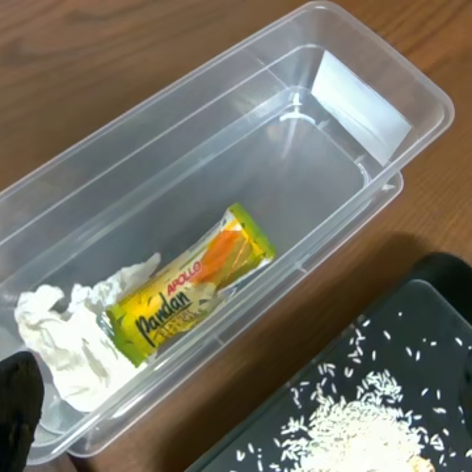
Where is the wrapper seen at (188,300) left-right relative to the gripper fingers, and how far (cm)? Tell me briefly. From here, 3.9 cm left.
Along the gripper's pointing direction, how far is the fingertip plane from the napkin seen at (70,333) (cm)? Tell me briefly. 15.1 cm ahead.
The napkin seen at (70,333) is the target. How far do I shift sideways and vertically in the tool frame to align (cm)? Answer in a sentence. Go 11.3 cm left and 10.2 cm down.
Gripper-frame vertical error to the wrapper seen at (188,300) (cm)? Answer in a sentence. Move the gripper 9.3 cm down.
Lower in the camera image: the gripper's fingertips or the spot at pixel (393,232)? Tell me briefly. The gripper's fingertips are lower in the camera image.
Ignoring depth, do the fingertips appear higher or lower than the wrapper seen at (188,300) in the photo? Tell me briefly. In the photo, the fingertips appear lower than the wrapper seen at (188,300).
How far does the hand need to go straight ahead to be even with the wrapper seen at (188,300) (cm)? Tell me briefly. 17.6 cm along the approach axis.
